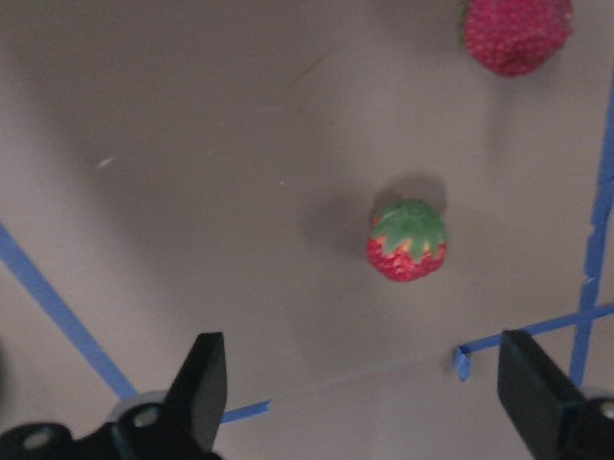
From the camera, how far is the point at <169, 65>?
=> Looks like 160mm.
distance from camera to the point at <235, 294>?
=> Maybe 223mm.
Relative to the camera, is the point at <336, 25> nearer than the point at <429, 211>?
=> yes
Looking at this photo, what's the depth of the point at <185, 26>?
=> The point at <185, 26> sits about 153mm away.
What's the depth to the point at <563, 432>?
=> Maybe 106mm.
